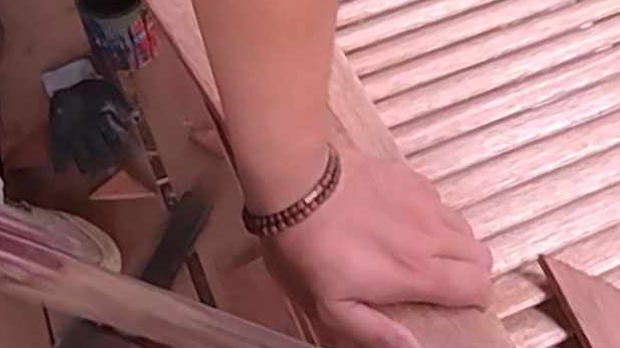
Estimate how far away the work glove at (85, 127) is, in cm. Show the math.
Opposite edges: (89, 60), (89, 181)
Real size ≈ 18.9 cm
Size in the image = 181 − 60 = 121 px
Focal length ≈ 730 px
Distance from the camera = focal length × real size / size in the image = 730 × 18.9 / 121 = 114.0 cm
